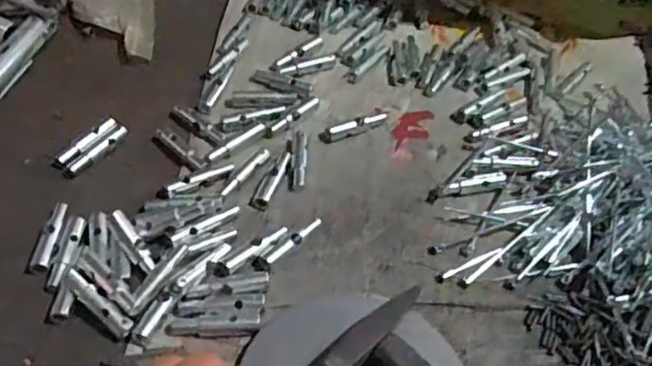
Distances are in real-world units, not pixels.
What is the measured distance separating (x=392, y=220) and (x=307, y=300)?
93 millimetres

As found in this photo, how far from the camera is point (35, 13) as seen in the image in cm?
52.8

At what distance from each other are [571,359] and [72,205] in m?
0.34

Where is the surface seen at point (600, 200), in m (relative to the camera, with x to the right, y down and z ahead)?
(0.193, 0.012, 0.439)

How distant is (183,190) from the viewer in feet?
1.41

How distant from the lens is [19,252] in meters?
0.40

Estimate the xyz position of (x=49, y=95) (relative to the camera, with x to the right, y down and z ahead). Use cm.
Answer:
(-22.0, -7.0, 49.8)

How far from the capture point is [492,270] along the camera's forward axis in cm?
41.4

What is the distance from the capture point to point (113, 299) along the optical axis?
0.36m

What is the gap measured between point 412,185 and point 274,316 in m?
0.15

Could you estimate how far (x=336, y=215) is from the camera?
43.9 centimetres

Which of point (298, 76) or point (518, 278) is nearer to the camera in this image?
point (518, 278)

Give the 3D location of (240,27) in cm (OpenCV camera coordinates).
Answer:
(-7.6, -13.9, 55.9)

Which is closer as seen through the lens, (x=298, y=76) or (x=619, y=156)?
(x=619, y=156)

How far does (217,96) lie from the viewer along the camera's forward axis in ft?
1.65

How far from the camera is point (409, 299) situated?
0.37 m

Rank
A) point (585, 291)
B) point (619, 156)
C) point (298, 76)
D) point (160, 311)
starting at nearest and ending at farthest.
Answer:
point (160, 311) → point (585, 291) → point (619, 156) → point (298, 76)

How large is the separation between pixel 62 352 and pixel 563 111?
0.42m

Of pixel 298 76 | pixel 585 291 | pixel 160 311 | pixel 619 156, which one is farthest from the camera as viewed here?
pixel 298 76

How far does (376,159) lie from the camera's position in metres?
0.48

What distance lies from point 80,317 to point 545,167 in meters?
0.34

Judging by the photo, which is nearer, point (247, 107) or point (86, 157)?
point (86, 157)

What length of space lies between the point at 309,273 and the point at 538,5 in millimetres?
392
